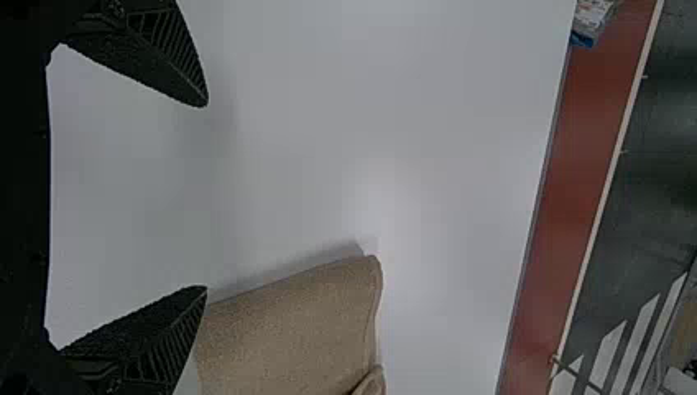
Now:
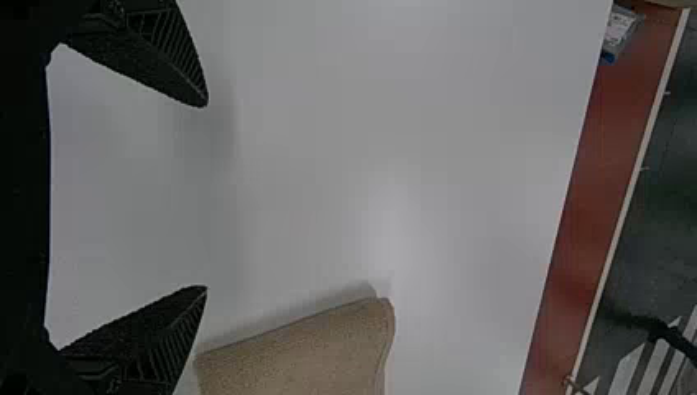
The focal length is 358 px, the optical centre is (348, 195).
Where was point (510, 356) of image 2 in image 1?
[490, 330]
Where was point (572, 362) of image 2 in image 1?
[558, 342]
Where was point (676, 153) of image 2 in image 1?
[654, 136]
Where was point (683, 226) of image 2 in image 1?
[660, 207]
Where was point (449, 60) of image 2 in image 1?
[419, 37]
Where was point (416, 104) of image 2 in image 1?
[388, 81]
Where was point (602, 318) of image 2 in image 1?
[585, 299]
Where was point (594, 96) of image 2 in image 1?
[574, 80]
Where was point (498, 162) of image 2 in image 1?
[472, 139]
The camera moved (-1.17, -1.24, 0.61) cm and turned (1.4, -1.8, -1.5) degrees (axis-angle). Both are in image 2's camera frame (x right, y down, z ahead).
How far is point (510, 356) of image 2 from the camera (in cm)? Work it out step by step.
Match in image 1: (490, 330)
Lens distortion: small
Without the rotation = (490, 330) rotated by (-1.4, 1.8, 1.5) degrees = (501, 346)
Disparity in y = 346 − 356 = -10 px
Pixels from centre = 346 − 195 = 151 px
Depth = (focal length × move down − pixels from centre × move ahead) / disparity = (358 × (-1.24) − 151 × 0.61) / (-10) = (-443.92 − 92.11) / (-10) = -536.03 / (-10) = 53.6 cm
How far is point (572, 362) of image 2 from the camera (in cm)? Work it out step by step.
Match in image 1: (558, 342)
Lens distortion: small
Without the rotation = (558, 342) rotated by (-1.4, 1.8, 1.5) degrees = (572, 361)
Disparity in y = 361 − 362 = -1 px, too small to triangulate
Estimated depth ≈ 287.3 cm
